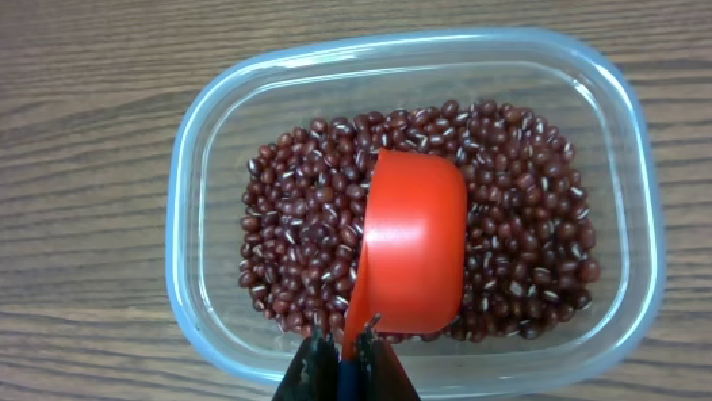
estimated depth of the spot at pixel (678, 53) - 0.206 meters.
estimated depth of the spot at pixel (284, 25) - 0.244 meters.
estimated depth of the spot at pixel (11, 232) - 0.249 meters.
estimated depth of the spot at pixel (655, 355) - 0.184 meters.
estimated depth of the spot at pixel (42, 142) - 0.257 meters.
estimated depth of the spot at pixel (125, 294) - 0.230 meters.
